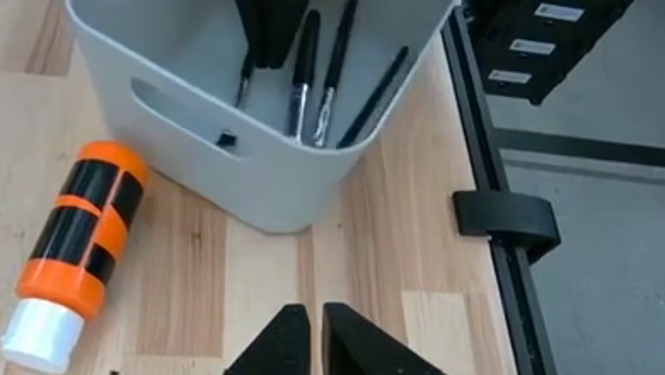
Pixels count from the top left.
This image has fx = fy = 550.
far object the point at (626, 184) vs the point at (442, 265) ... the point at (626, 184)
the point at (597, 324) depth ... 133 cm
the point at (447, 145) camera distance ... 34 cm
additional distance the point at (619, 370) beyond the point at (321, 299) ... 102 cm
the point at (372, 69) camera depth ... 35 cm
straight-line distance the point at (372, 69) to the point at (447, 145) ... 7 cm
